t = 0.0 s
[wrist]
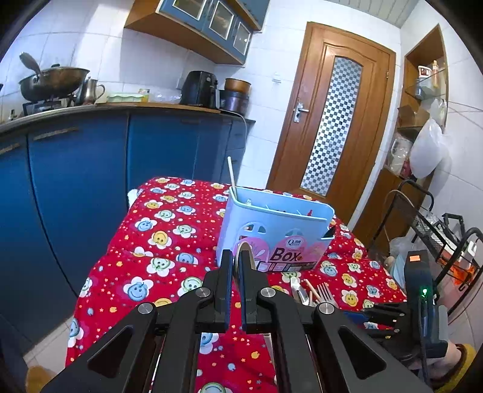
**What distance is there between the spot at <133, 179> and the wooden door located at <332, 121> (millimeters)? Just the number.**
1490

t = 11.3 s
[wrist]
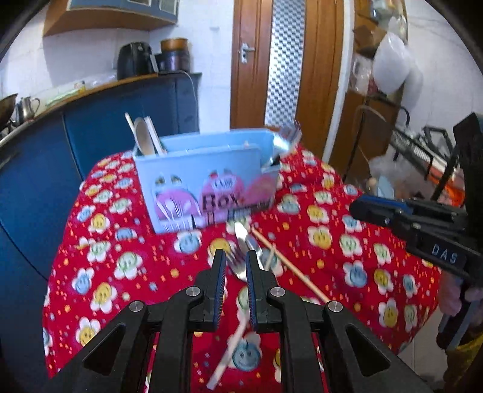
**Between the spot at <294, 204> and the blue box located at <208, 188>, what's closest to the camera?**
blue box located at <208, 188>

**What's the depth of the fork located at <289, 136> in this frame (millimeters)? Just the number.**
247

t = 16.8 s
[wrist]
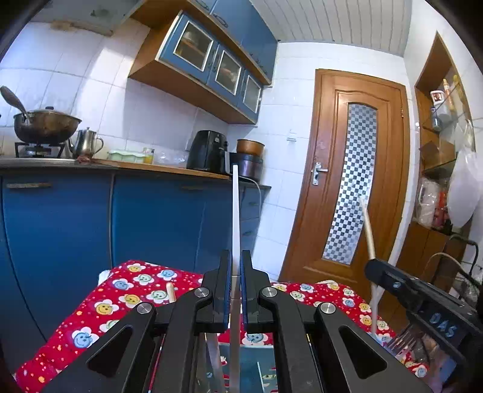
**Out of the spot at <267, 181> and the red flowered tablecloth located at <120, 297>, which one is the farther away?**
spot at <267, 181>

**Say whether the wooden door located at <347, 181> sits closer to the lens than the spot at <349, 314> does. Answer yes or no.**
No

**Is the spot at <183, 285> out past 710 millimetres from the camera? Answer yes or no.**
No

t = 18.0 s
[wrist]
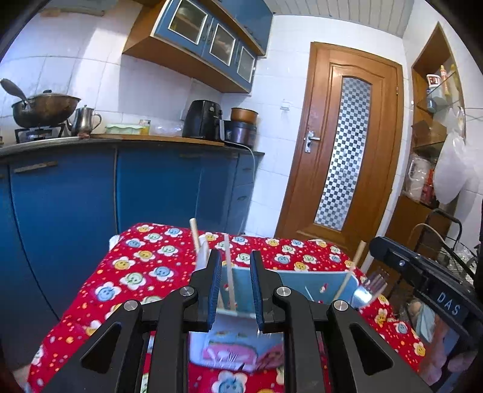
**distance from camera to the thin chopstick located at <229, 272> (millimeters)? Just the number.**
169

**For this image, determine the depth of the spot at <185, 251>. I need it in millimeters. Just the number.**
366

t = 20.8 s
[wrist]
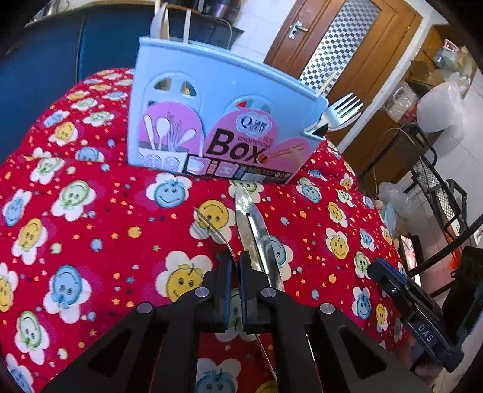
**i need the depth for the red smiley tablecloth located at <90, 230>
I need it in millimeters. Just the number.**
102

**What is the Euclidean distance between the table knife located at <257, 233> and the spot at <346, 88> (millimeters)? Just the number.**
1502

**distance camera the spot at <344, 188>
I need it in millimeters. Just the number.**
290

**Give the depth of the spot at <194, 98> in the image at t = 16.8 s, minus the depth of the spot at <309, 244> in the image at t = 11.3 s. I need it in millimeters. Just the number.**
904

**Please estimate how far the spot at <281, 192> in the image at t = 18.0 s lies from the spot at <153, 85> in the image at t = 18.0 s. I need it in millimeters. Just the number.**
1293

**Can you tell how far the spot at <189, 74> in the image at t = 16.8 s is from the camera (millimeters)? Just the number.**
800

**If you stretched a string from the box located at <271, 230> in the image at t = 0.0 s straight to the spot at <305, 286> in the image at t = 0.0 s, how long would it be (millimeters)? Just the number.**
118

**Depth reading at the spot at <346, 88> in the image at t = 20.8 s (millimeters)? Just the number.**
1018

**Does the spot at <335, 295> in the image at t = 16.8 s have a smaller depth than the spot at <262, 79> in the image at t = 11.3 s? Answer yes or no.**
Yes

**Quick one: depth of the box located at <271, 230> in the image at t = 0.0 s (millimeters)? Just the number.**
249

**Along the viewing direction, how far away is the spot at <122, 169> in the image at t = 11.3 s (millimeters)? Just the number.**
370

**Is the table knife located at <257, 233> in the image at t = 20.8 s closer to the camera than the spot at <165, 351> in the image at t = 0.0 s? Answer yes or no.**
No

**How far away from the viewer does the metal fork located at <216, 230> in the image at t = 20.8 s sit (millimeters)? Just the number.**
141

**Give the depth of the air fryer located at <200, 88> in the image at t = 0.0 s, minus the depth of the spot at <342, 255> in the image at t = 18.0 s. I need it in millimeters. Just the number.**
596

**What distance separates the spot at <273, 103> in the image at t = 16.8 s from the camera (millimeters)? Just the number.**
1472

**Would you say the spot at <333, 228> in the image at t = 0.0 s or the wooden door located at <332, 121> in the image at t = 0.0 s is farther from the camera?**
wooden door located at <332, 121> in the image at t = 0.0 s

